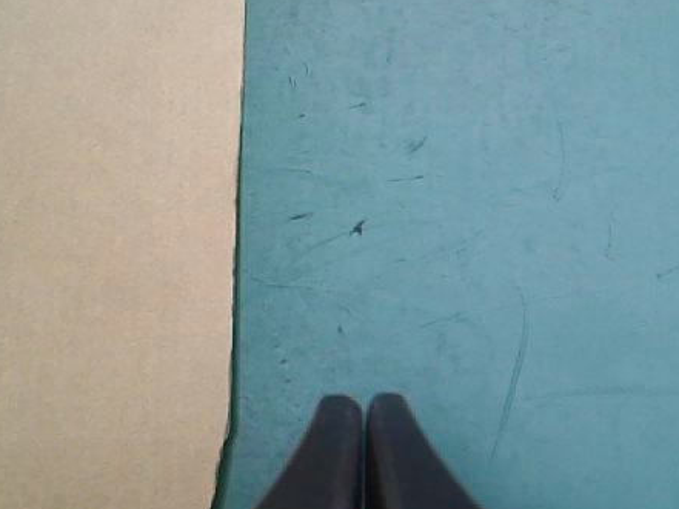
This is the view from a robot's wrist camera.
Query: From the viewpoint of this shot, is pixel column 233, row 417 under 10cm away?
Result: No
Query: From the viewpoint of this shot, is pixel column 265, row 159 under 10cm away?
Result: No
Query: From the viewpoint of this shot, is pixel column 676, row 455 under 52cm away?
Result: Yes
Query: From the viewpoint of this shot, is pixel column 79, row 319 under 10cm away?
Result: No
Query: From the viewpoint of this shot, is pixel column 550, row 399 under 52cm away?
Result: Yes
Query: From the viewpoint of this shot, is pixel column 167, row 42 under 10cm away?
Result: No
